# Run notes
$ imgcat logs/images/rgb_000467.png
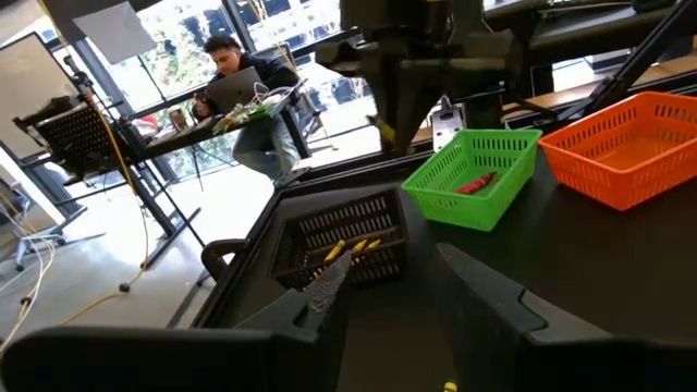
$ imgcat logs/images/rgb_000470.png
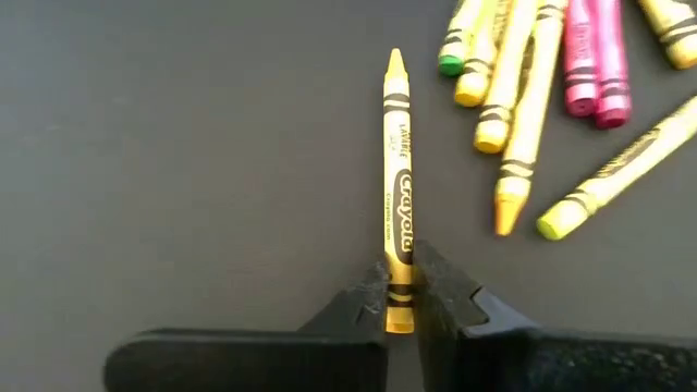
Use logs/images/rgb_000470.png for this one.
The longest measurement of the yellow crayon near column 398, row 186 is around 3.7 in.
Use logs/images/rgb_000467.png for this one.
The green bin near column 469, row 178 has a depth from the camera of 19.0 in.
